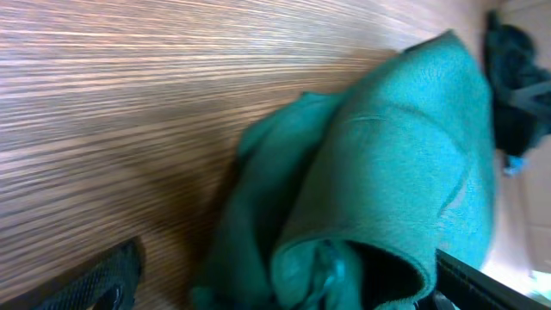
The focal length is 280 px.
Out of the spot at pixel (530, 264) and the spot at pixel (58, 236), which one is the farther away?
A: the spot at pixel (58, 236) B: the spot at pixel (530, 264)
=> B
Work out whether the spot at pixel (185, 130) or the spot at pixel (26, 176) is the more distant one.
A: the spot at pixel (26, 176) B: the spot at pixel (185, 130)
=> B
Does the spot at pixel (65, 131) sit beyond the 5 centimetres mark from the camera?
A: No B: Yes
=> B
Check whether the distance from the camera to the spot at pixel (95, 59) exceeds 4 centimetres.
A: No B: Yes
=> B
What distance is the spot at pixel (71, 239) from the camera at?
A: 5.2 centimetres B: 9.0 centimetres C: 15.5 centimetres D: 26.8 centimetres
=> B
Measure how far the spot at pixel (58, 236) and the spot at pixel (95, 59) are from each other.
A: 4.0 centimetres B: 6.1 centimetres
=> B
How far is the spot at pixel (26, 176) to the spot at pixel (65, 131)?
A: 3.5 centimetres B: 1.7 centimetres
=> B
